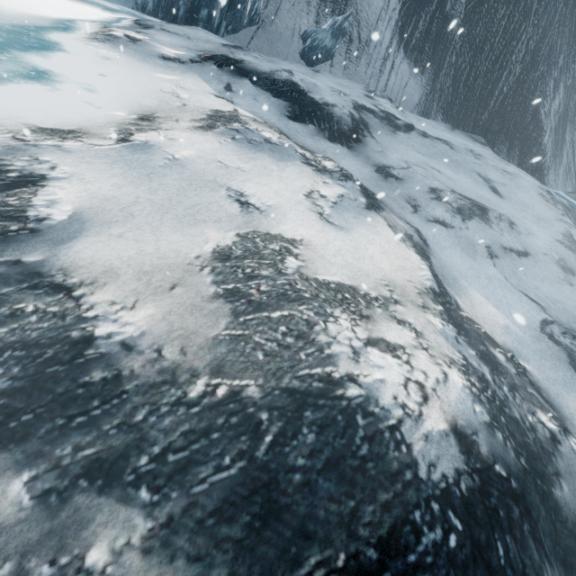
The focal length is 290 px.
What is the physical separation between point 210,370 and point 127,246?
1.32 meters

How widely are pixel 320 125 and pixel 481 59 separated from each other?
1252 centimetres

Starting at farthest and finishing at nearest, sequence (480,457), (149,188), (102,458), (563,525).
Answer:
(149,188)
(563,525)
(480,457)
(102,458)

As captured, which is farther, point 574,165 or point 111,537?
point 574,165

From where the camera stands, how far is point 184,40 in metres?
8.07

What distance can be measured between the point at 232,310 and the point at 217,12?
14.0 m

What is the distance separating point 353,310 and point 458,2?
60.5 feet

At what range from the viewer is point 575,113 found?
1594 cm

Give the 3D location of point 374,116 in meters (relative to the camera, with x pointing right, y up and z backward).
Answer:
(2.72, 5.36, -9.01)

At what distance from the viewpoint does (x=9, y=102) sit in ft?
12.2

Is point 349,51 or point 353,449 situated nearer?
point 353,449

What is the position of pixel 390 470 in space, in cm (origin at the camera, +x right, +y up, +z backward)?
(46, -83, -131)

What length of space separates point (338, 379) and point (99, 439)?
3.93 ft

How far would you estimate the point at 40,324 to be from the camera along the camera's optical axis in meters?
1.72

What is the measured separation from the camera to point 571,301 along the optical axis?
207 inches

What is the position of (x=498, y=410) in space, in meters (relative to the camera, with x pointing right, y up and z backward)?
(1.38, -0.80, -1.89)

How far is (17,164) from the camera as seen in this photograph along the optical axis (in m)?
2.66

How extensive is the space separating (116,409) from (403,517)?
1.42m

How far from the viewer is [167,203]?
9.19 ft

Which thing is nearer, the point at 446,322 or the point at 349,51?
the point at 446,322

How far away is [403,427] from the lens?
1452 mm

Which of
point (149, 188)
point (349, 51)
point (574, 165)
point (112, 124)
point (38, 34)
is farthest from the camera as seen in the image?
point (574, 165)

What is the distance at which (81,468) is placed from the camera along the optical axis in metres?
1.29
